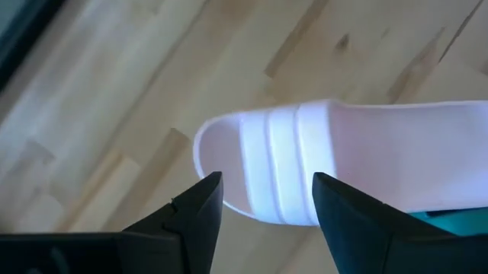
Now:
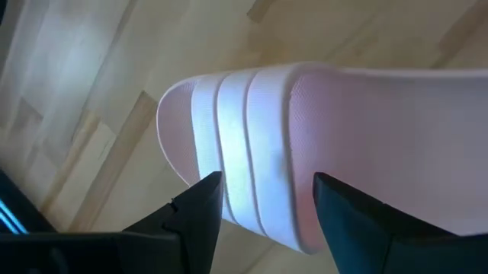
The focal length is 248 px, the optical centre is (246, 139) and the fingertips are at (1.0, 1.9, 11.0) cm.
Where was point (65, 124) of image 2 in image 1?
[81, 164]
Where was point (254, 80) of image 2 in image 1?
[299, 110]
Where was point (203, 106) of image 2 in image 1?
[255, 132]
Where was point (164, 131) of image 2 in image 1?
[204, 157]
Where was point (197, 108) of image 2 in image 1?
[249, 133]
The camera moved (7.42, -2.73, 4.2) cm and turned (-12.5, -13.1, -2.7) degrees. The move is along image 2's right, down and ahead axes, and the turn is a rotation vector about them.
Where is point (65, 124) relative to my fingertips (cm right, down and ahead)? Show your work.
Match in image 1: (81, 164)
Lens distortion: small
With the camera's turn undone = (81, 164) rotated by (12.5, 13.1, 2.7) degrees = (153, 104)
Parallax in x = 153 - 65 = 88 px
Pixels from centre = 153 - 246 = -93 px
Depth = (focal length · move right - pixels from centre · move ahead) / parallax = (248 · 7.42 - (-93) · 4.2) / 88 = (1840.16 - (-390.6)) / 88 = 2230.76 / 88 = 25.3 cm
Right of the camera ≈ -18.6 cm
Down from the camera ≈ -1.6 cm
From the fingertips = (right, down, depth) - fingertips = (-18.6, -1.6, 25.3) - (1.0, 1.9, 11.0) = (-19.6, -3.5, 14.3) cm
Is that point where the fingertips would close? no
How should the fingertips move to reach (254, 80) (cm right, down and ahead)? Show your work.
Match in image 1: (299, 110)
Lens distortion: small
With the camera's turn undone = (299, 110) rotated by (12.5, 13.1, 2.7) degrees = (370, 52)
Parallax in x = 370 - 254 = 116 px
Pixels from centre = 370 - 246 = 124 px
Depth = (focal length · move right - pixels from centre · move ahead) / parallax = (248 · 7.42 - 124 · 4.2) / 116 = (1840.16 - 520.8) / 116 = 1319.36 / 116 = 11.4 cm
Right of the camera = (x - centre x) · depth / focal length = (254 - 246) · 11.4 / 248 = 0.4 cm
Down from the camera = (y - centre y) · depth / focal length = (80 - 139) · 11.4 / 248 = -2.7 cm
From the fingertips = (right, down, depth) - fingertips = (0.4, -2.7, 11.4) - (1.0, 1.9, 11.0) = (-0.6, -4.6, 0.4) cm
Is that point where the fingertips would close? no
